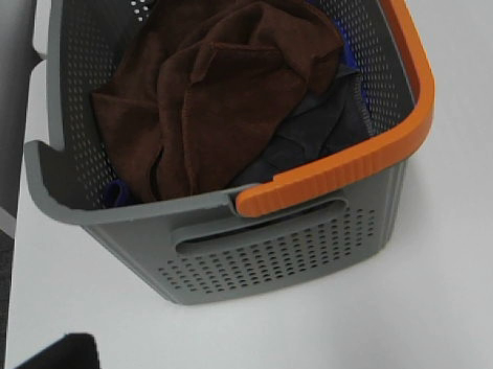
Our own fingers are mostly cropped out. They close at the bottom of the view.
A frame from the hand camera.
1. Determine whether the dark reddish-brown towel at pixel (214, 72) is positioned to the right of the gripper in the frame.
no
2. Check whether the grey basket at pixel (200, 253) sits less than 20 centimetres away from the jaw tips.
no
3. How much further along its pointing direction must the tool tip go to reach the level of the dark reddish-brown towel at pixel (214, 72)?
0.371 metres.
